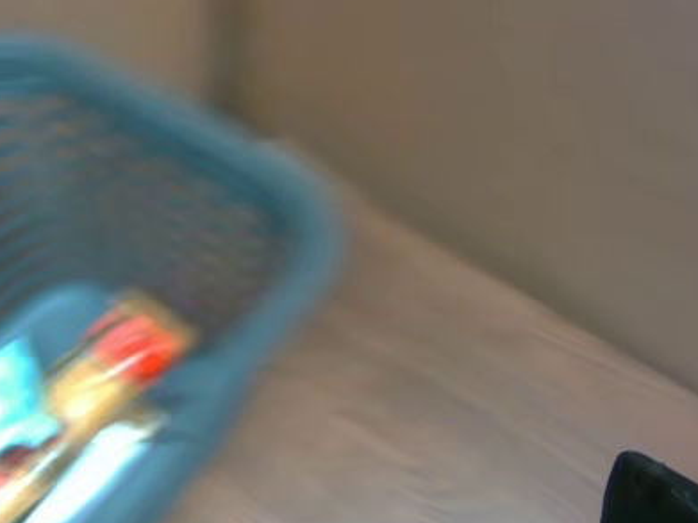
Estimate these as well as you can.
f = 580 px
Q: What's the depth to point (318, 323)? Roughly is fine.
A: 61 centimeters
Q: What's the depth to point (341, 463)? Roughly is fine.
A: 53 centimeters
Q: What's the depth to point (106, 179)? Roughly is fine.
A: 45 centimeters
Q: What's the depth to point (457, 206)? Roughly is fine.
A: 71 centimeters
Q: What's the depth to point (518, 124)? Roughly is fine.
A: 60 centimeters
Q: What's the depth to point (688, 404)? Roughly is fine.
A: 65 centimeters
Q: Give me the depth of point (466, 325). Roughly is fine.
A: 65 centimeters
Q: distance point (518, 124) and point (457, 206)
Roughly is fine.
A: 13 centimeters
